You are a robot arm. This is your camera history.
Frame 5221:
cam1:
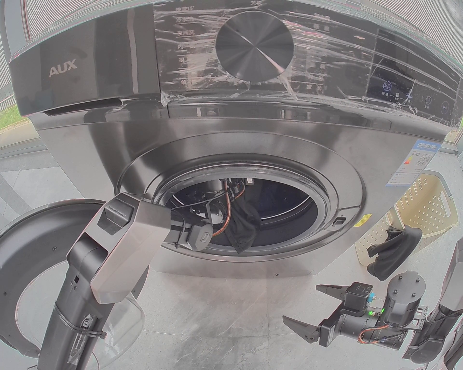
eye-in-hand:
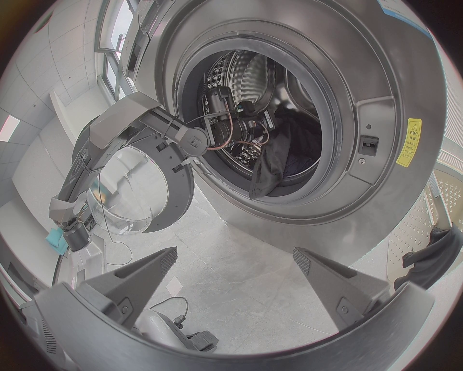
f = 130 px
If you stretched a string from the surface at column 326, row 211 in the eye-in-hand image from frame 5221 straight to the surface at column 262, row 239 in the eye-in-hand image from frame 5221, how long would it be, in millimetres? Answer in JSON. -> {"estimate_mm": 363}
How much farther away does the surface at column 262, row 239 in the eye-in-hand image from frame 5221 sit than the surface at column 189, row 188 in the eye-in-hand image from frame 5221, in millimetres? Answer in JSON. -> {"estimate_mm": 109}
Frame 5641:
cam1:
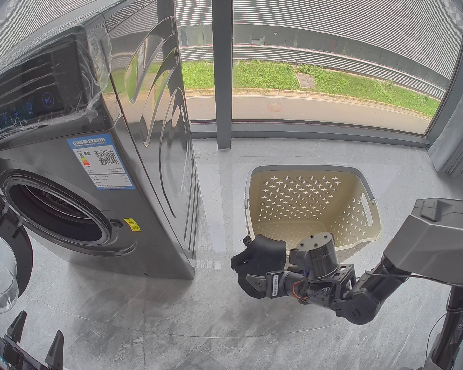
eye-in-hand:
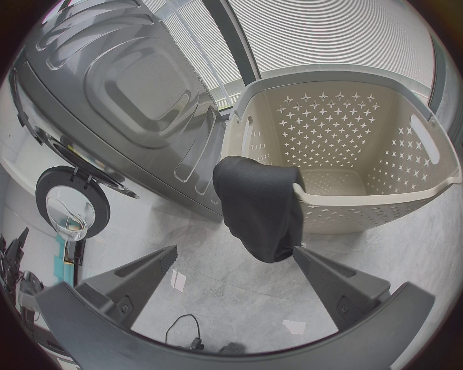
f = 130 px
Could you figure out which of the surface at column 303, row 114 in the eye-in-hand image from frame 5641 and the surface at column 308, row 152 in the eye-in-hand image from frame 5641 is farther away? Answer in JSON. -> {"estimate": "surface at column 308, row 152 in the eye-in-hand image from frame 5641"}
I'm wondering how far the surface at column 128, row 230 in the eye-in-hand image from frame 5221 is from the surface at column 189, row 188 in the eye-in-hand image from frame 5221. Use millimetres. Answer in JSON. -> {"estimate_mm": 256}
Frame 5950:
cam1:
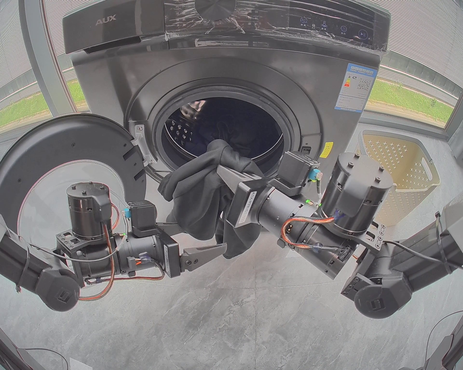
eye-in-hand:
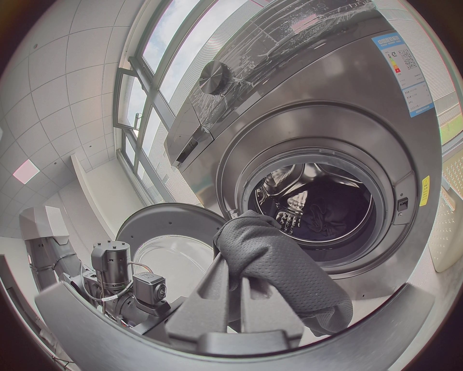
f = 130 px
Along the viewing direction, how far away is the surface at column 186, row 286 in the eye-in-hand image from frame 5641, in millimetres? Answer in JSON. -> {"estimate_mm": 418}
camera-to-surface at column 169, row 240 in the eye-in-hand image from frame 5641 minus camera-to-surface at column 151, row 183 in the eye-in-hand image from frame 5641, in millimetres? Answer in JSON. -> {"estimate_mm": 338}
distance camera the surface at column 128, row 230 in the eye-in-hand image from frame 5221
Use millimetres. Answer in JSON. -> {"estimate_mm": 328}
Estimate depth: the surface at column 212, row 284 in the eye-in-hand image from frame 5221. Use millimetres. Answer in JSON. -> {"estimate_mm": 447}
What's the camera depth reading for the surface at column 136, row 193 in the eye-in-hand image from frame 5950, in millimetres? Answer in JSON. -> {"estimate_mm": 3190}
